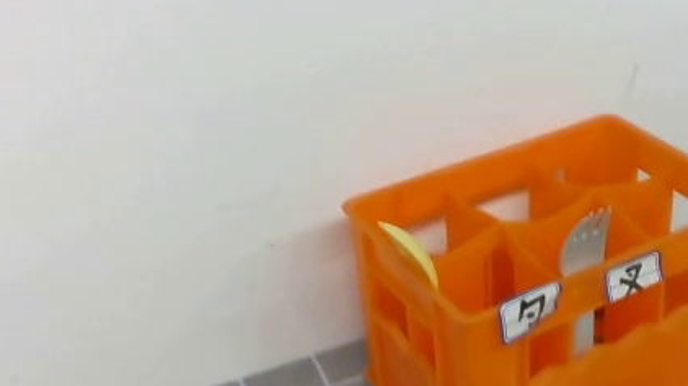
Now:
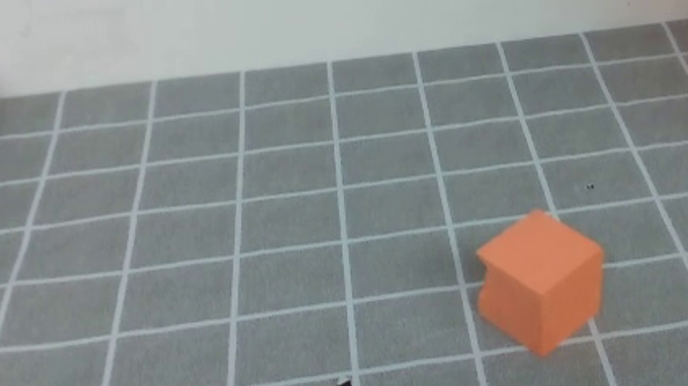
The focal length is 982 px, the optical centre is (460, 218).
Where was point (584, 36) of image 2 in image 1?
[243, 383]
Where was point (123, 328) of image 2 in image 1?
out of view
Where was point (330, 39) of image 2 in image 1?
out of view
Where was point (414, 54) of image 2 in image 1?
out of view
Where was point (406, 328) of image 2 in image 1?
out of view
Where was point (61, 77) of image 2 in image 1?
out of view
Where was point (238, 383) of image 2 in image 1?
out of view
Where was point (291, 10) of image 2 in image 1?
out of view
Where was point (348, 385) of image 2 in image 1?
out of view
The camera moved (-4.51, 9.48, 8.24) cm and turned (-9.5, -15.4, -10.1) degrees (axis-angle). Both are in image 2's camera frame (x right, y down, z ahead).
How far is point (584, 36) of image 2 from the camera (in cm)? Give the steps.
Match in image 1: (243, 383)
Lens distortion: small
With the camera's turn undone = (243, 383) rotated by (9.5, 15.4, 10.1) degrees = (500, 200)
Parallax in y = 200 - 36 = 164 px
Pixels from centre = 200 - 218 = -18 px
Depth = (focal length × move down - pixels from centre × move ahead) / parallax = (982 × 9.48 - (-18) × 8.24) / 164 = (9309.36 - (-148.32)) / 164 = 9457.68 / 164 = 57.7 cm
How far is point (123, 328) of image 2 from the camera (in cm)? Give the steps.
Match in image 1: out of view, so can't triangulate
Estimated depth ≈ 42.1 cm
